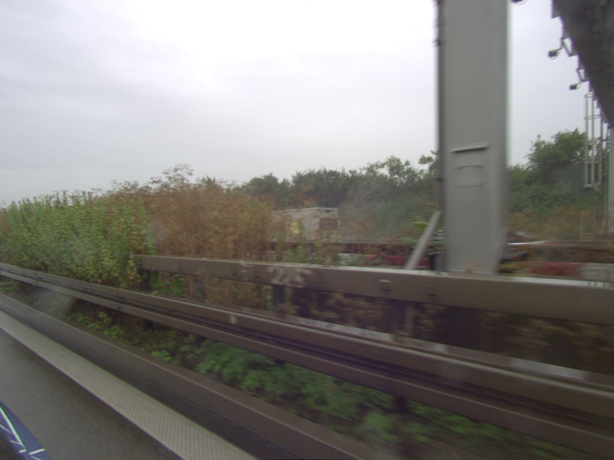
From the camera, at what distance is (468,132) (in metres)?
3.47

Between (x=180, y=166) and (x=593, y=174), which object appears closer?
(x=180, y=166)

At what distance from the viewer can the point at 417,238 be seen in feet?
16.3

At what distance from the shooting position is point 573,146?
76.0 feet

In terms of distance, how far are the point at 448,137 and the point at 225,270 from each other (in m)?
4.28

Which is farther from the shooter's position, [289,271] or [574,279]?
[289,271]

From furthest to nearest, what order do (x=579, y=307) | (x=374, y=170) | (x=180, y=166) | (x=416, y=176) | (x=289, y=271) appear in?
1. (x=374, y=170)
2. (x=416, y=176)
3. (x=180, y=166)
4. (x=289, y=271)
5. (x=579, y=307)

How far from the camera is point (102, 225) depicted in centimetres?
622

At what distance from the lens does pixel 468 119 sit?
137 inches

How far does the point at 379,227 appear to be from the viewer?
565cm

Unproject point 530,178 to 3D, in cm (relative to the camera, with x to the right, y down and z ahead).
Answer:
(1536, -342, 2617)

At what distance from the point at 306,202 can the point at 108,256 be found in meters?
2.87

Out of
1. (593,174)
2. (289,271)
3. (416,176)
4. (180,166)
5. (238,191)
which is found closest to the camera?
(238,191)

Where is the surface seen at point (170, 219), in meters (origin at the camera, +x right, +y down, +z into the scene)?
(-1.99, -0.15, 5.56)

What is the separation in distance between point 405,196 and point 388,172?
97.4 inches

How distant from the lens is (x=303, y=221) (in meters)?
5.75

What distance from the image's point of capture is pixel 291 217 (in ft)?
18.1

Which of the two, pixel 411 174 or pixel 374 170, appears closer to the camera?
pixel 411 174

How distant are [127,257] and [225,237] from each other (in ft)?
4.76

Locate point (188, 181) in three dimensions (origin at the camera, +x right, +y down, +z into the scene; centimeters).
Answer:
(-184, -74, 594)

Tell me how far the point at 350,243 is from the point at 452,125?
5.45 ft

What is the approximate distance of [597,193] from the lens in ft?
74.7

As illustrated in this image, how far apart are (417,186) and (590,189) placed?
12853 mm
